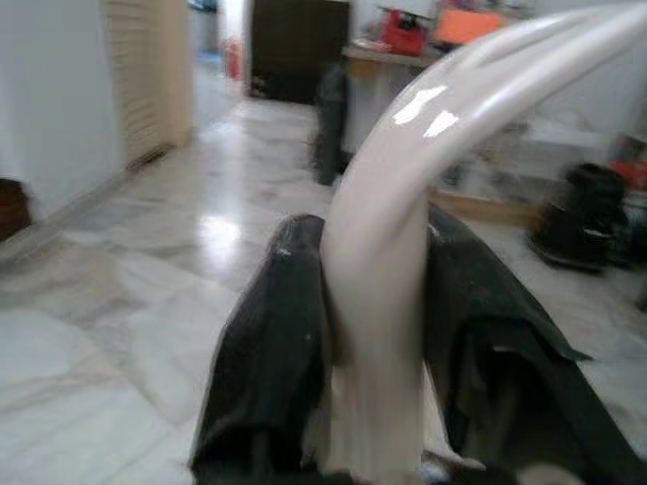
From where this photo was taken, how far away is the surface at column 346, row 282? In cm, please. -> 6.9 cm
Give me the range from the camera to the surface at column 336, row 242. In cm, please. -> 6.8 cm
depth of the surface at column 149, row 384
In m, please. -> 1.017 m
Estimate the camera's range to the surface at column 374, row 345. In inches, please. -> 3.0 in
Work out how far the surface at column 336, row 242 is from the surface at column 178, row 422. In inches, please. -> 40.3 in
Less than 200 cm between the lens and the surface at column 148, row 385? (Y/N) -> Y
